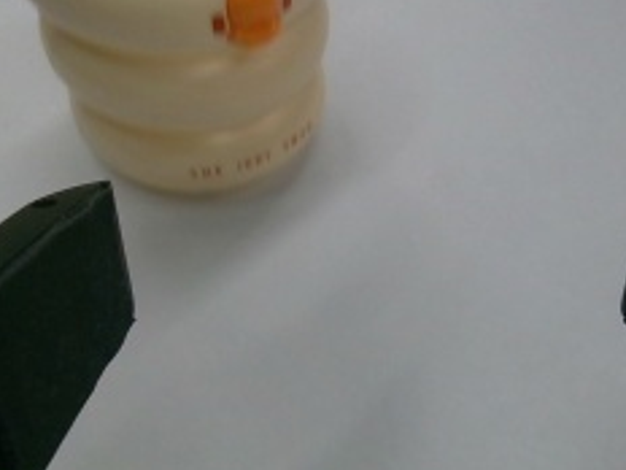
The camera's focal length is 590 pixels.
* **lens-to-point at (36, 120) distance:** 26.3 centimeters
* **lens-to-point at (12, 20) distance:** 30.1 centimeters
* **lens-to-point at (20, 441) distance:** 7.0 centimeters
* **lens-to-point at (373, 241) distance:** 23.1 centimeters
